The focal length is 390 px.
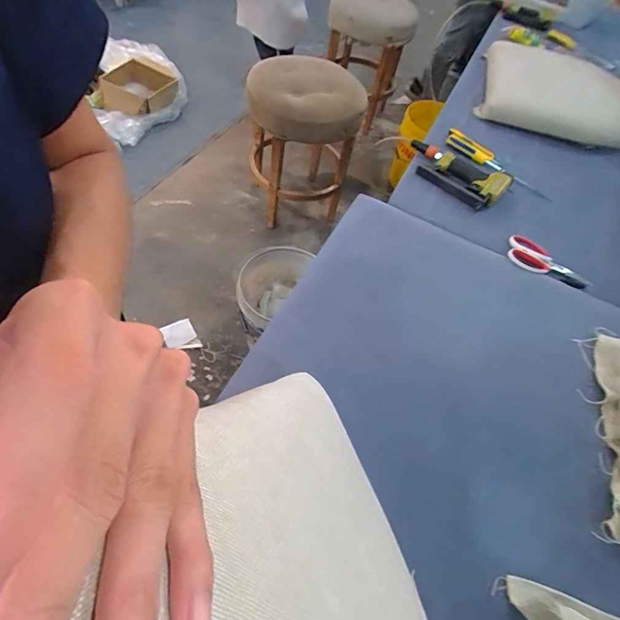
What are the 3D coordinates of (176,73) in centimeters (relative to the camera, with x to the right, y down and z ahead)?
(-77.1, -136.6, 225.3)

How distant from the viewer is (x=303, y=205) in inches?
75.23

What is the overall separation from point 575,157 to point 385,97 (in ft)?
5.386

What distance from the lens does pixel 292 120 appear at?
55.34 inches

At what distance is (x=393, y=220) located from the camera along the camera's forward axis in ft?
2.746

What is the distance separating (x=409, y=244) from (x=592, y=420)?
432 millimetres

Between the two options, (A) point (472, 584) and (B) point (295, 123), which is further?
(B) point (295, 123)

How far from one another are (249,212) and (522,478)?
1643 millimetres

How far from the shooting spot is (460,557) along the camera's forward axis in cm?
51.0

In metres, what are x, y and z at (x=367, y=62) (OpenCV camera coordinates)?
(0.328, -1.410, 2.227)

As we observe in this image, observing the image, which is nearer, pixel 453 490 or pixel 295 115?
pixel 453 490

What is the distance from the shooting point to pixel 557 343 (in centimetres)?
69.9

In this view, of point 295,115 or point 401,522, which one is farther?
point 295,115

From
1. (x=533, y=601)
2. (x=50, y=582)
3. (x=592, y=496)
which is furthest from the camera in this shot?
(x=592, y=496)

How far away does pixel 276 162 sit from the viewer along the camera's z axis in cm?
158.7

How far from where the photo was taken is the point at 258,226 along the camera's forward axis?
185.8cm

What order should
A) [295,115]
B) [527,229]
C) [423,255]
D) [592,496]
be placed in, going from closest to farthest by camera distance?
[592,496]
[423,255]
[527,229]
[295,115]

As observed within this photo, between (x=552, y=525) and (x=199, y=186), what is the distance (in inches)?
82.91

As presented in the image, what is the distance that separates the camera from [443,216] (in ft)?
2.868

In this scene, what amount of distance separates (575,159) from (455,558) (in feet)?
3.236

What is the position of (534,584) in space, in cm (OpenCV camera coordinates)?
(28.7, 35.1, 49.8)

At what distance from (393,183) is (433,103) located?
16.91 inches

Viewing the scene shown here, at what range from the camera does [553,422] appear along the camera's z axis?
0.622m
